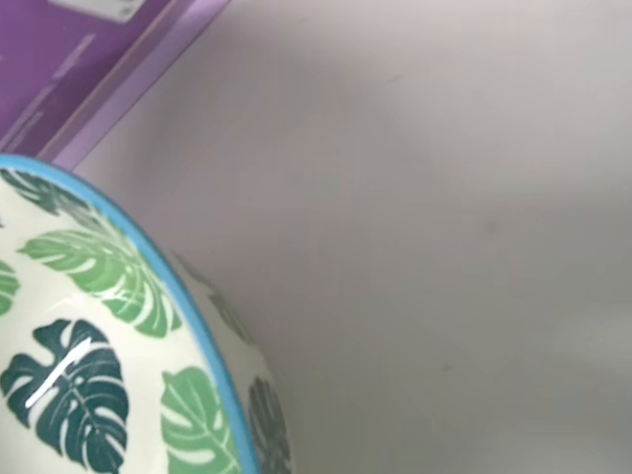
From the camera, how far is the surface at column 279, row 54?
16 cm.
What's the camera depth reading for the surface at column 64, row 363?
16 cm.
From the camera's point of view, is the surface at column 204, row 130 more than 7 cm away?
Yes.
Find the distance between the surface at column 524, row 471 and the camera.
13 cm.
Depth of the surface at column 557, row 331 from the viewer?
13 cm.
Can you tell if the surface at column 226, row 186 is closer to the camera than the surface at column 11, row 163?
No.
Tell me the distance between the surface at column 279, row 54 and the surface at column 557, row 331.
9 cm.
